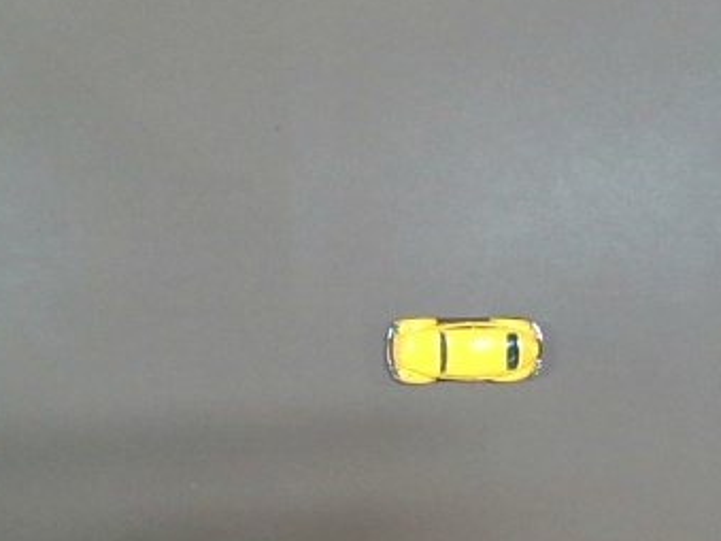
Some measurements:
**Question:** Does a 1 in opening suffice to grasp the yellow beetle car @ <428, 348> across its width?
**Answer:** No.

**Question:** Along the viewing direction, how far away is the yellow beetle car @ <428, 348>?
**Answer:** Approx. 58.7 cm.

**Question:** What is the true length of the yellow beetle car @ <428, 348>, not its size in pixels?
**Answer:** Approx. 11.0 cm.

